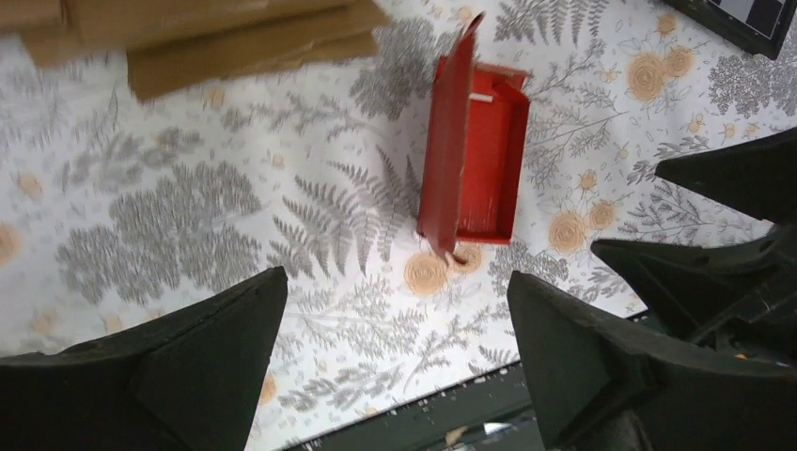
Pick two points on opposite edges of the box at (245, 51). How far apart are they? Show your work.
Actual size ≈ 17.9 cm
Endpoints: (127, 77), (388, 20)
Apparent size = sqrt((388 - 127)^2 + (77 - 20)^2) = 267 px
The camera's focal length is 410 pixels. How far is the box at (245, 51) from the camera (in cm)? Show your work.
Depth = focal length * actual size / apparent size = 410 * 17.9 / 267 = 27.5 cm
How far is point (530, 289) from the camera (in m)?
0.126
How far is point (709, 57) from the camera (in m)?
0.408
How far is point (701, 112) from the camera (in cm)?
41.4
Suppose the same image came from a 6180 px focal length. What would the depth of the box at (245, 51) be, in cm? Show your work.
Depth = focal length * actual size / apparent size = 6180 * 17.9 / 267 = 414.3 cm
